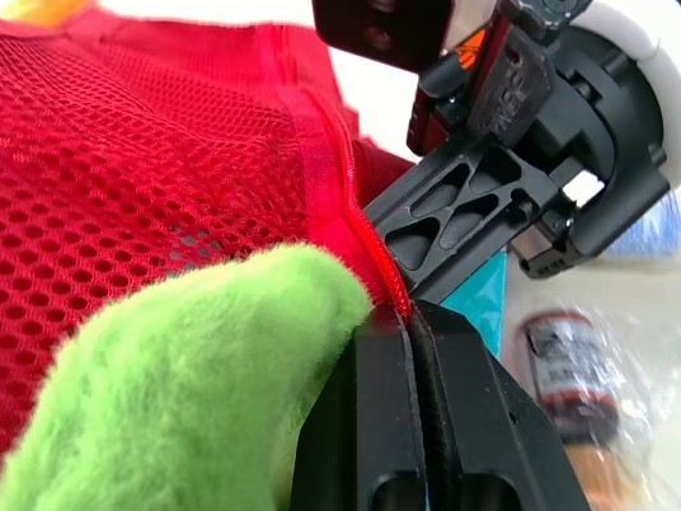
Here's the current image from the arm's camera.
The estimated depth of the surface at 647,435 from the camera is 6.1 in.
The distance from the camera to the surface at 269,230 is 4.8 in.
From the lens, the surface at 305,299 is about 3.0 in away.
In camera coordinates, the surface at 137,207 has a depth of 4.7 in.
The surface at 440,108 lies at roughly 4.6 in from the camera.
